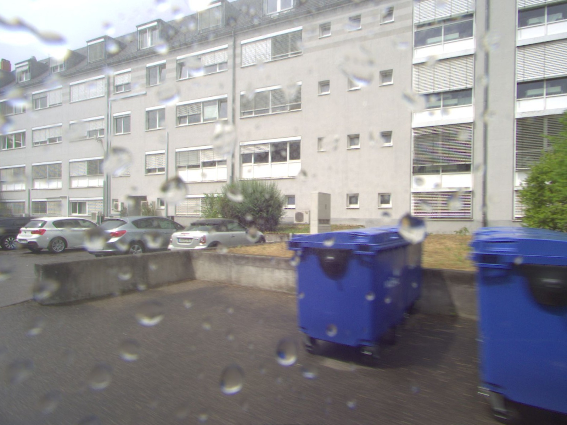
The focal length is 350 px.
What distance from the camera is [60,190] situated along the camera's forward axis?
2987 centimetres

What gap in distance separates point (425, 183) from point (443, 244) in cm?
728

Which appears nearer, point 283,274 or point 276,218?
point 283,274

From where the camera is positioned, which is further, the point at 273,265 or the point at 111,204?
the point at 111,204

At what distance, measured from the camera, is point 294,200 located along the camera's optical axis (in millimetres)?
20342

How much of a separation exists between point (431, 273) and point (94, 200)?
2865 cm

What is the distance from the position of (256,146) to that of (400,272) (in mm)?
18476

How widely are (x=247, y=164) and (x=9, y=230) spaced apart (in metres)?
12.3

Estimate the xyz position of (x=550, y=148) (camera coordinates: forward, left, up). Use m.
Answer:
(14.93, -11.52, 2.65)

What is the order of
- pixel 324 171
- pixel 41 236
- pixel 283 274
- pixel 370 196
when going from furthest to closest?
1. pixel 324 171
2. pixel 370 196
3. pixel 41 236
4. pixel 283 274

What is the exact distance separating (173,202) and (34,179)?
16.7m

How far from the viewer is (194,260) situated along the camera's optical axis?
805 centimetres

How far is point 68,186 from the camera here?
2935 cm

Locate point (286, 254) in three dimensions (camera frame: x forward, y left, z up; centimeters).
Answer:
(768, -6, -89)

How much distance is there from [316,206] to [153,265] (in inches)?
275

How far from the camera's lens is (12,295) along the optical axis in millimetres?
5912

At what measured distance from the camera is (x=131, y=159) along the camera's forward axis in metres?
26.1

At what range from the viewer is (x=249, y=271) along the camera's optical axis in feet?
23.6

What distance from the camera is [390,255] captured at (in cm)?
353

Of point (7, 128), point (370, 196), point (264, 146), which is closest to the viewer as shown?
point (370, 196)

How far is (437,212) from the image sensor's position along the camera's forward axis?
55.0 ft

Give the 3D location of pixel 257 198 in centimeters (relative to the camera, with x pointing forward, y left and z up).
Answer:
(1566, 118, 61)

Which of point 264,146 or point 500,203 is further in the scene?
point 264,146
